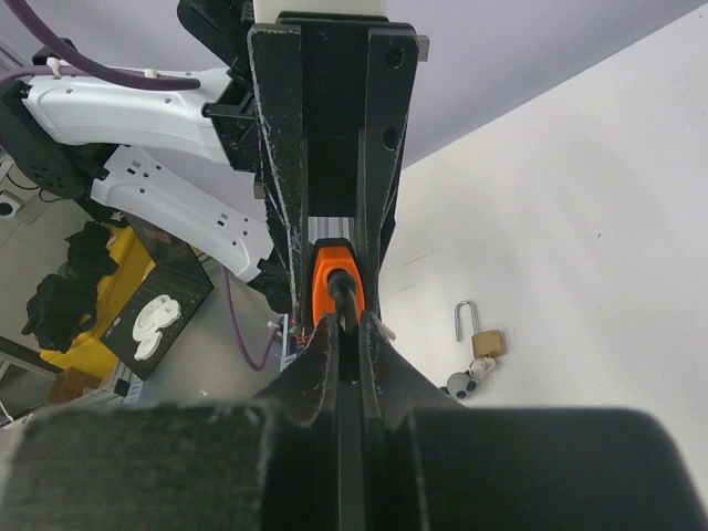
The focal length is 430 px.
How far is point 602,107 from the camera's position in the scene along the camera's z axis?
561 mm

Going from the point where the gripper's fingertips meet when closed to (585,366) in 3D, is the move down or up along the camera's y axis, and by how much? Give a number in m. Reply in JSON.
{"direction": "down", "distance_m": 0.070}

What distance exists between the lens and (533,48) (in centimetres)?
67.1

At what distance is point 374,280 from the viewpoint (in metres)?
0.183

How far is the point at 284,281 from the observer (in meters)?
0.509

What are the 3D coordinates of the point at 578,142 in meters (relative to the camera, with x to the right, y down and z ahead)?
(0.287, -0.166, 0.551)

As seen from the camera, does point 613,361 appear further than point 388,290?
No

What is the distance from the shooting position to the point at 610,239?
451 mm

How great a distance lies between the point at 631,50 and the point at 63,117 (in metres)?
0.694

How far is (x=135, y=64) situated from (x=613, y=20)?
0.728 m

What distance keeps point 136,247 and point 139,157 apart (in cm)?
243.6

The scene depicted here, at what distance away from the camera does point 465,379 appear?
0.431 meters

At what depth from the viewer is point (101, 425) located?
33 mm

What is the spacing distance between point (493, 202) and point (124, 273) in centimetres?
242.2

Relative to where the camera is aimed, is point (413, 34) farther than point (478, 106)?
No

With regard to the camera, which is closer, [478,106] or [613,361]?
[613,361]

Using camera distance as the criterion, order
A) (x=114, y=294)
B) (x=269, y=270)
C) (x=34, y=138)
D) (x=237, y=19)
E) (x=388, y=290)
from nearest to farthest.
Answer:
1. (x=237, y=19)
2. (x=34, y=138)
3. (x=269, y=270)
4. (x=388, y=290)
5. (x=114, y=294)

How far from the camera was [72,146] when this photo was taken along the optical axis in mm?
393

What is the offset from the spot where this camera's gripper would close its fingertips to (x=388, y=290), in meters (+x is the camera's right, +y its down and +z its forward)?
(0.047, 0.009, 0.440)

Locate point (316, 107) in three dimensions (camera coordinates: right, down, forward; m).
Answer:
(-0.018, -0.076, 0.199)

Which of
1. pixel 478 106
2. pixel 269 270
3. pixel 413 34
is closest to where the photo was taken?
pixel 413 34

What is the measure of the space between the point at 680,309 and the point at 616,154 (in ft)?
0.715

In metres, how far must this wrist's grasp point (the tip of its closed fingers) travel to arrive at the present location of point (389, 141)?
0.083

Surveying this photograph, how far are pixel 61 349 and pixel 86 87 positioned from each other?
90.74 inches

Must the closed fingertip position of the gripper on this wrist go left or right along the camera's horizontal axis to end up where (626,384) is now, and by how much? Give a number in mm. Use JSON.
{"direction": "right", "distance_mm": 234}

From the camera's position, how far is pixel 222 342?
724mm

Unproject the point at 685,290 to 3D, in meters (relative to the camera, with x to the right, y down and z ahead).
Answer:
(0.296, 0.017, 0.383)
